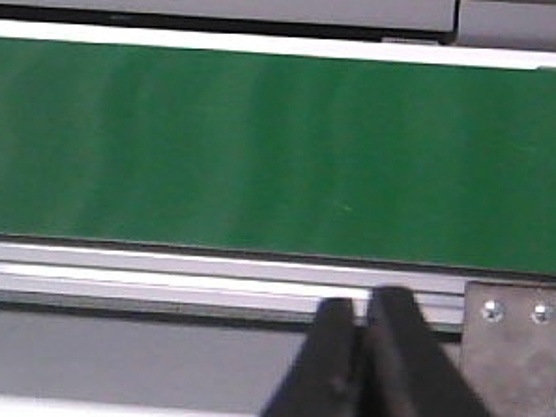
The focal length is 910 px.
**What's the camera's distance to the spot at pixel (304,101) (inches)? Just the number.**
15.3

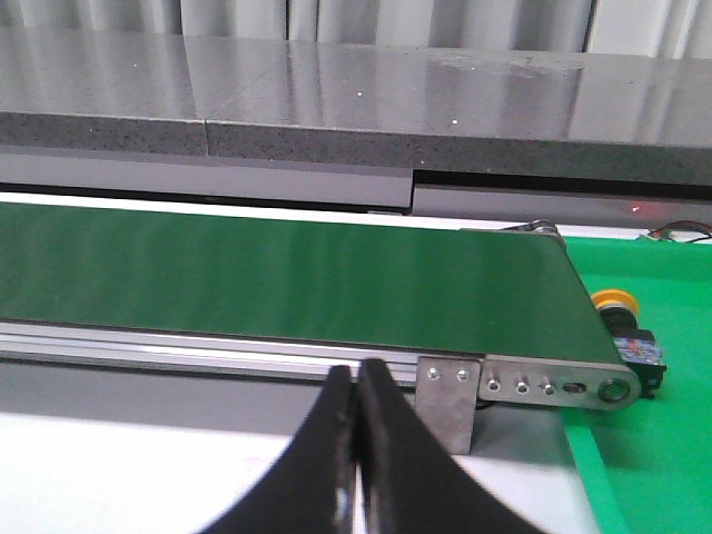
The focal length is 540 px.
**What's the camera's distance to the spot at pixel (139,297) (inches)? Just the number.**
13.0

